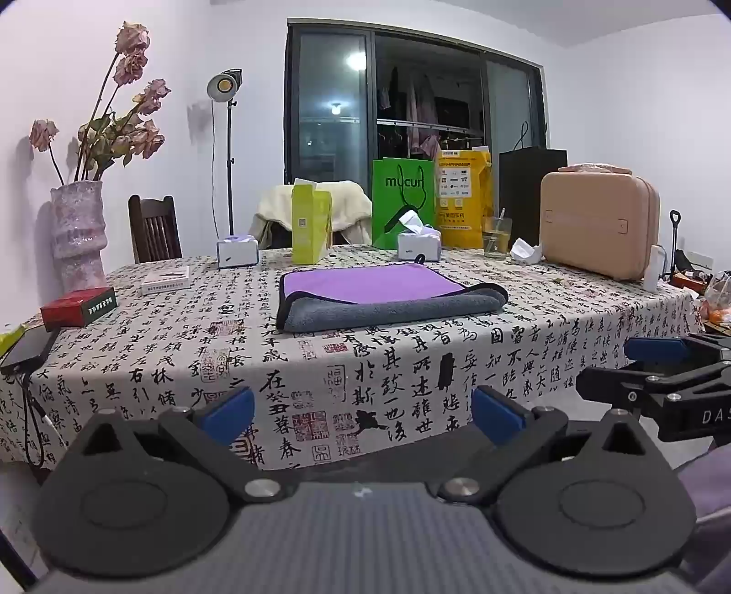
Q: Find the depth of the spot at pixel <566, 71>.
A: Roughly 2373 millimetres from the viewpoint.
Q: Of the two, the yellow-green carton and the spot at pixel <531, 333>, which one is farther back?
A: The yellow-green carton is further away.
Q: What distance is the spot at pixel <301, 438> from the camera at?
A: The camera is 334 millimetres from the spot at pixel <301, 438>.
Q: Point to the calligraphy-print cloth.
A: <411, 366>
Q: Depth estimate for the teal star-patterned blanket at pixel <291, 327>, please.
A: No teal star-patterned blanket in view, so I can't say.
